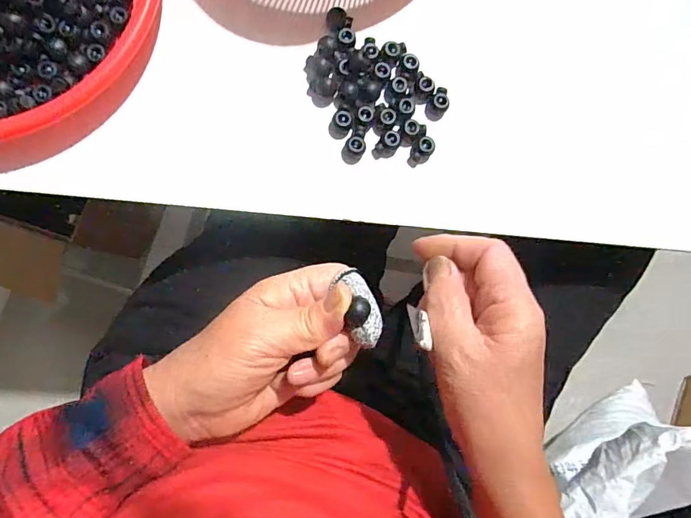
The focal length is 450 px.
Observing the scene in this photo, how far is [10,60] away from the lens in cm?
29.2

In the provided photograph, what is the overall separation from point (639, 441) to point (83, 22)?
64.3cm

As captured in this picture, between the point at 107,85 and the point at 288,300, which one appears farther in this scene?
the point at 107,85

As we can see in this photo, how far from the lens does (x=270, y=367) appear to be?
0.802ft

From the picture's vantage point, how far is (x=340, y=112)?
0.33 meters

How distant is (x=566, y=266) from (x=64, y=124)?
0.43m

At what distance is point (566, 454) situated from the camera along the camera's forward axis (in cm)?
76.9

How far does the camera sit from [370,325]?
243 millimetres

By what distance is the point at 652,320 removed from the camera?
3.103 feet

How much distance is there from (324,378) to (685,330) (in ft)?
3.09

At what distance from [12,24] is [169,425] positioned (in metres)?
0.27

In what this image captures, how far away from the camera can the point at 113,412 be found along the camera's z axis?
0.24 metres

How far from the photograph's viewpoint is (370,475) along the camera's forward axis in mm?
291

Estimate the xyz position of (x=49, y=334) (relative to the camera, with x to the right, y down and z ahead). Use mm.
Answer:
(-547, 140, 834)

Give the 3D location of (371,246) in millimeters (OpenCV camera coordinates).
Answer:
(25, -11, 436)

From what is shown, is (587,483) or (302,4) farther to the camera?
(587,483)

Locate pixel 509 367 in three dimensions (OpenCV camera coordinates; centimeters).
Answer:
(8.2, 5.5, 22.9)

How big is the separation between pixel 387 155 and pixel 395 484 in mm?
227

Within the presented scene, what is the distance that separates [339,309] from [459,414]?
0.270 ft

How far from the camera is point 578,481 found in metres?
0.52

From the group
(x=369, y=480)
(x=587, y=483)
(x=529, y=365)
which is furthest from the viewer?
(x=587, y=483)

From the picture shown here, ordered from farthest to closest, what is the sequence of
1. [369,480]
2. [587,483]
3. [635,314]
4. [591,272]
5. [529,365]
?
[635,314] → [587,483] → [591,272] → [369,480] → [529,365]

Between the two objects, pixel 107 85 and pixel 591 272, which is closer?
pixel 107 85
